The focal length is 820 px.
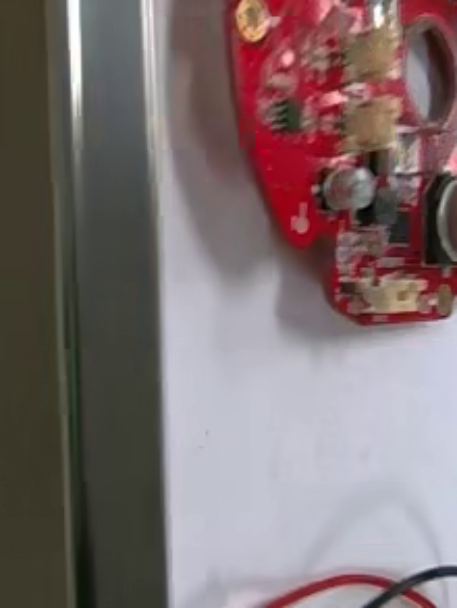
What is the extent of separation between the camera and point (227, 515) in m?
0.154

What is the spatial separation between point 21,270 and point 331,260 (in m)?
0.061

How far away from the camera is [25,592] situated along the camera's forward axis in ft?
0.422

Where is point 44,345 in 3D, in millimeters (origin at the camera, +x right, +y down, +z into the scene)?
(-29, 7, 129)

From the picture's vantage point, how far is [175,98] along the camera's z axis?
144 mm

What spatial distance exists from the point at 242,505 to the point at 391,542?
48 millimetres

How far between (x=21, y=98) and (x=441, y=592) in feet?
0.494

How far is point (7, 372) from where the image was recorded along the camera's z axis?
0.412ft

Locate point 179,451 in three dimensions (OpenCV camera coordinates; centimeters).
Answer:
(-0.9, 2.7, 14.7)

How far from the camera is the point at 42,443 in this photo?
130 mm

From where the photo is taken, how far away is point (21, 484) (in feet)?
0.419

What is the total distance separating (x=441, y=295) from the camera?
17.8 cm

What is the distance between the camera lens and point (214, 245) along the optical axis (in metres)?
0.151

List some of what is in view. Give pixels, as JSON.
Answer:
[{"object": "metal tray", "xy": [102, 204]}, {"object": "red circuit board", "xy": [381, 40]}]
